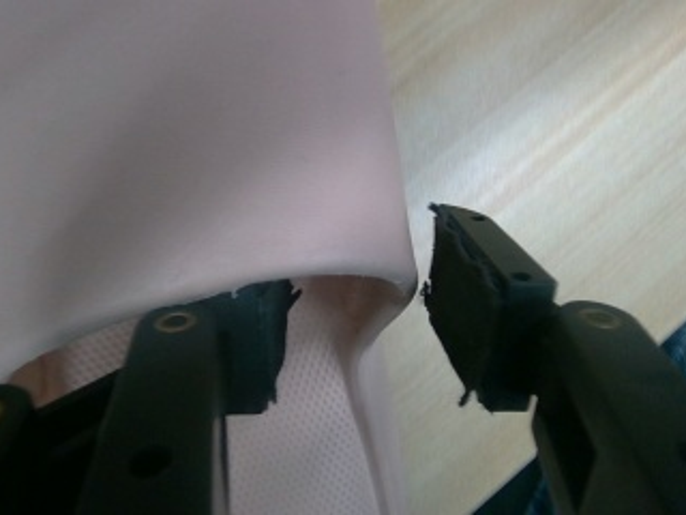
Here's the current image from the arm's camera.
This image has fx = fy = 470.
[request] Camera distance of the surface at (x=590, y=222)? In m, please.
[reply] 0.166 metres
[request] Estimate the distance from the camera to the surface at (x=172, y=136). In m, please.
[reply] 0.100 metres
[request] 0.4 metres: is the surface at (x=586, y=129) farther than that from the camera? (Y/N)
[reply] N
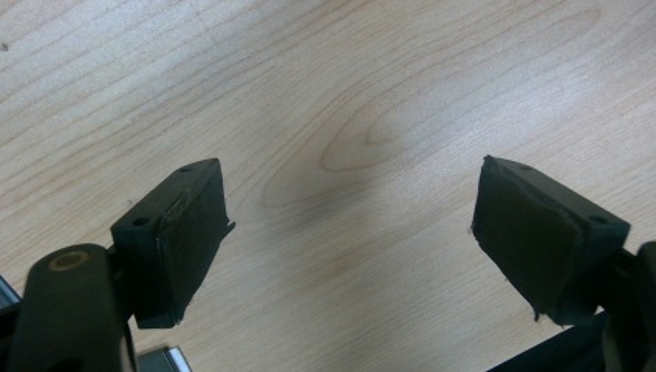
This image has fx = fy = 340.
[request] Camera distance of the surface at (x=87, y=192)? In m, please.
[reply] 0.142 metres
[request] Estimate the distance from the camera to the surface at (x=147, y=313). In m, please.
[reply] 0.075 metres
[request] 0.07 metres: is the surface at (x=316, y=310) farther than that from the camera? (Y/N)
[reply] Y
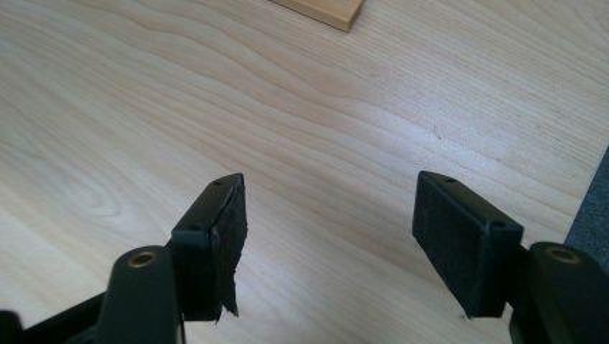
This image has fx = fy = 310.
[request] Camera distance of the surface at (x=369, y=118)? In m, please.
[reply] 0.180 metres
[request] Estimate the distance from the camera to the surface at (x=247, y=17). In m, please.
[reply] 0.203 metres
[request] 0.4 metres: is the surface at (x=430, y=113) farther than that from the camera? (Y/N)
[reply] N
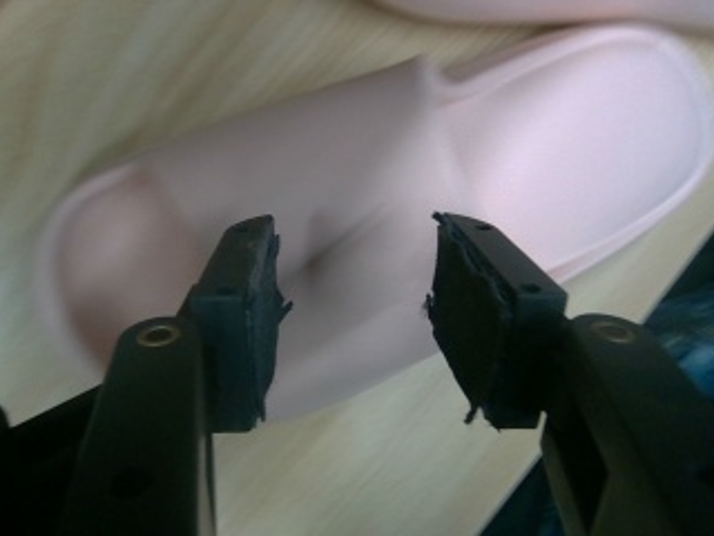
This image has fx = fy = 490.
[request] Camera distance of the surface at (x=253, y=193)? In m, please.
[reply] 0.177 metres
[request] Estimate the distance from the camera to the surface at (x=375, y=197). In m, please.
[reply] 0.182 metres
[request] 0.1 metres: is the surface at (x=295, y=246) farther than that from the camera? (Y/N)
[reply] Y
